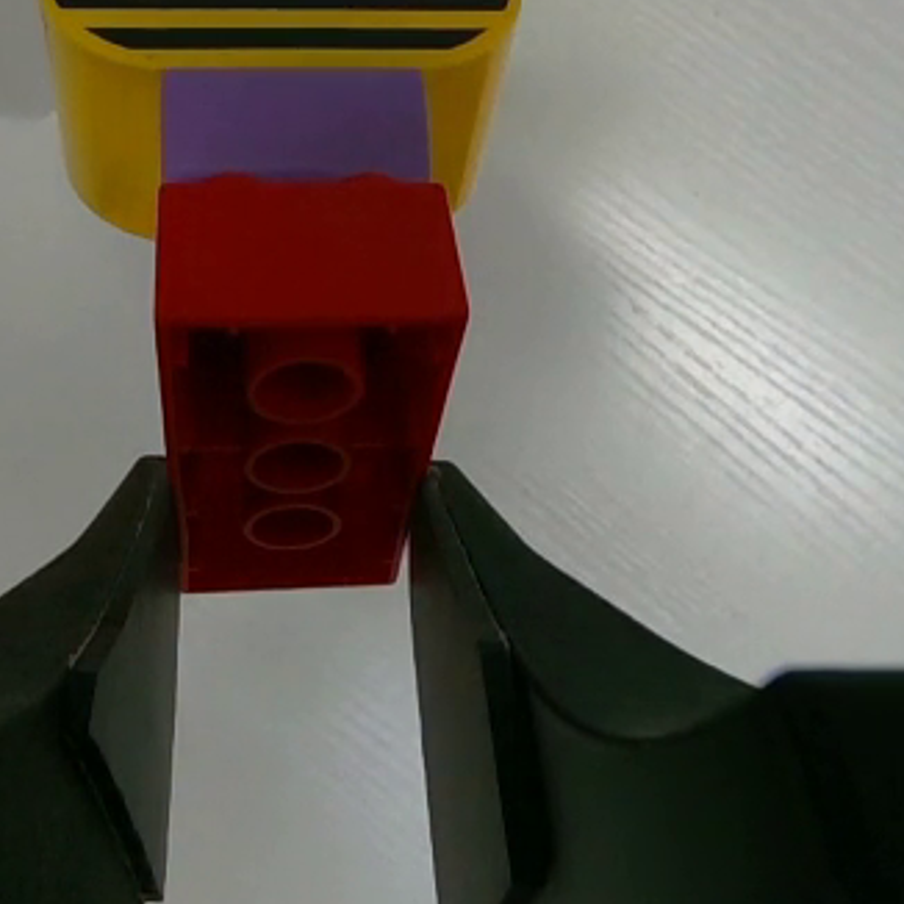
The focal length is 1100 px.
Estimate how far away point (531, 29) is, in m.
0.28
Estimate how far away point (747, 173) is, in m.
0.27
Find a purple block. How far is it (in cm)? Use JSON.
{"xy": [264, 123], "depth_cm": 12.6}
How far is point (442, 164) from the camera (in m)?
0.14
